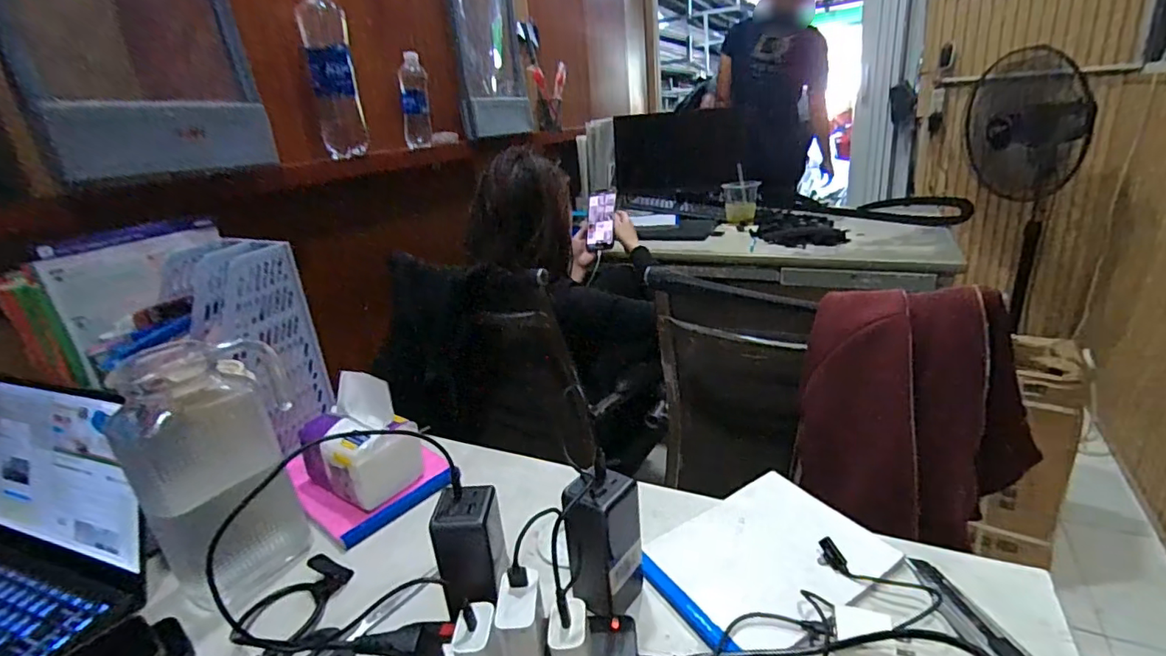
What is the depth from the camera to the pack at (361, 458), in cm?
67.2
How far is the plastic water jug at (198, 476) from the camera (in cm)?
57.3
